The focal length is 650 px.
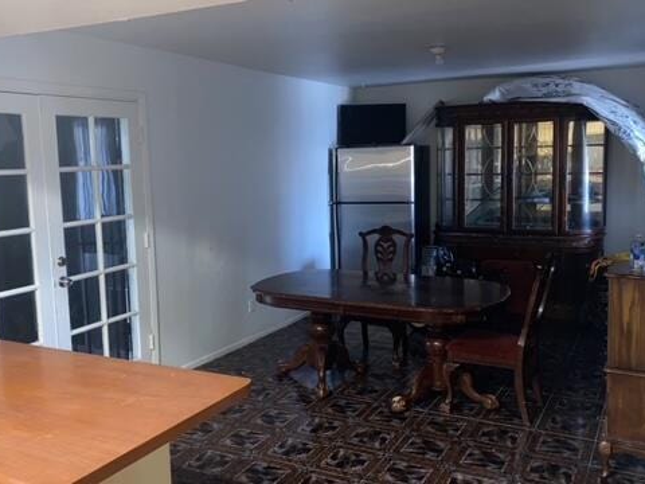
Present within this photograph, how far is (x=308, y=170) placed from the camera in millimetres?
6006

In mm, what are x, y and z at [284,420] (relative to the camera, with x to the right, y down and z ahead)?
(-217, 1005, 3666)

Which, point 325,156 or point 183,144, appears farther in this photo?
point 325,156

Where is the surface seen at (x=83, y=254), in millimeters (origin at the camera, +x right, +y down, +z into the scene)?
(-1377, 74, 3719)

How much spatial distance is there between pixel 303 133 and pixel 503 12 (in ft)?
8.96

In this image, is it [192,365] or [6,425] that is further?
[192,365]

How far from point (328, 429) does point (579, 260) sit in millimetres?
3014

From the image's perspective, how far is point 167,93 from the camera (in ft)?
14.0

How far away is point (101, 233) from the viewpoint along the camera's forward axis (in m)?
3.82

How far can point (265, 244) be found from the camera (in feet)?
17.8

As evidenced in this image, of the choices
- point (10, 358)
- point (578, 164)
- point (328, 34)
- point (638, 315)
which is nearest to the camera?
point (10, 358)

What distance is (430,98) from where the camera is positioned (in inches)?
249

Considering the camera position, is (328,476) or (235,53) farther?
(235,53)

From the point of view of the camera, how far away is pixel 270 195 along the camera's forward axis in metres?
5.45

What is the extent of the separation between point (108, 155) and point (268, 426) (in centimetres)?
184

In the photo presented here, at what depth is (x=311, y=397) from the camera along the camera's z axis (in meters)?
4.01

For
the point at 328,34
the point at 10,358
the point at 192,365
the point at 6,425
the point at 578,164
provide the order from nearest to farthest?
1. the point at 6,425
2. the point at 10,358
3. the point at 328,34
4. the point at 192,365
5. the point at 578,164

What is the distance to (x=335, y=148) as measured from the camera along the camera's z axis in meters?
6.13

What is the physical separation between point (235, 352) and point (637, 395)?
9.66ft

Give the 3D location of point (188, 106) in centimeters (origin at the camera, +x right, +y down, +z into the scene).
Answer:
(-92, -93, 445)

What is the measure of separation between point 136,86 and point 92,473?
3042mm

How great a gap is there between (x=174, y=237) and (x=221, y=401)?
2725 mm

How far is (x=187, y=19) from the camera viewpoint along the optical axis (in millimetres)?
3283
